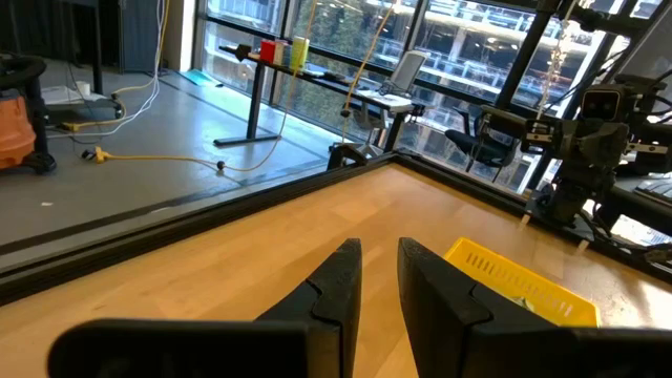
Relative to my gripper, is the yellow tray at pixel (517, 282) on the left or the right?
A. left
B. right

B

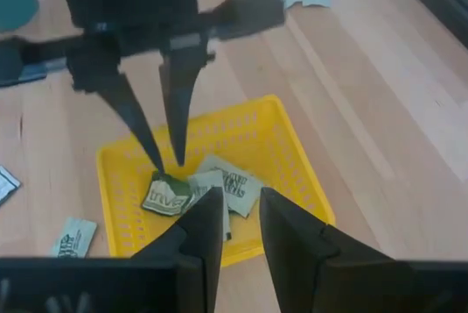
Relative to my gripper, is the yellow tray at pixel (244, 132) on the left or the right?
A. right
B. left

A

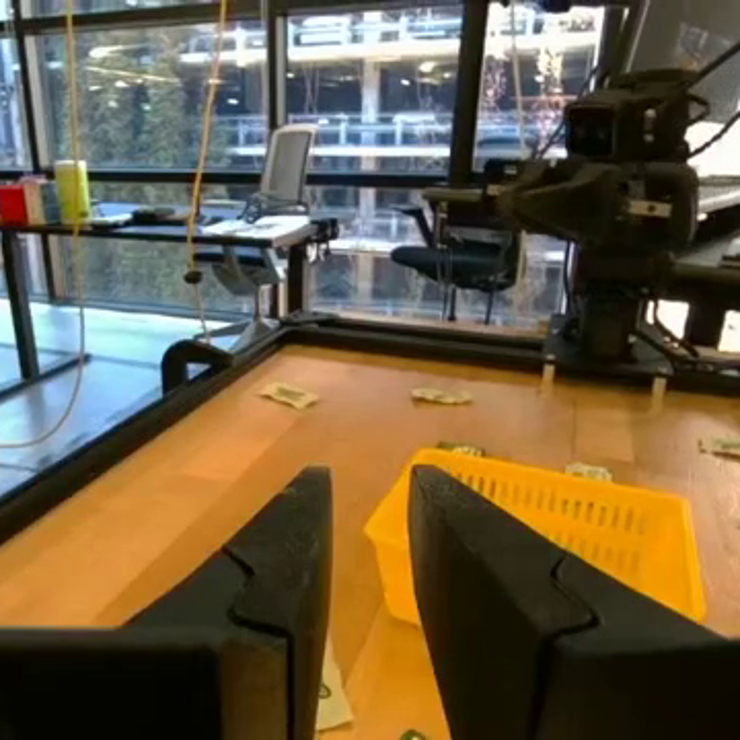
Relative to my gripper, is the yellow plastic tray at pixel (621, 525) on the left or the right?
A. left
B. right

B

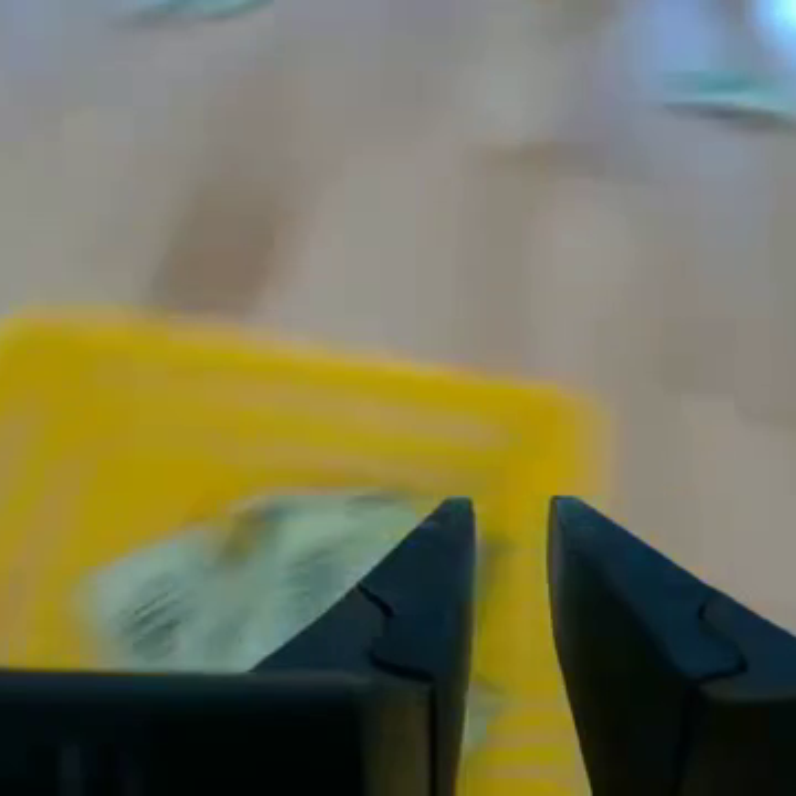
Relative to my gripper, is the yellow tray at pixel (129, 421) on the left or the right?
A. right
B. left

B

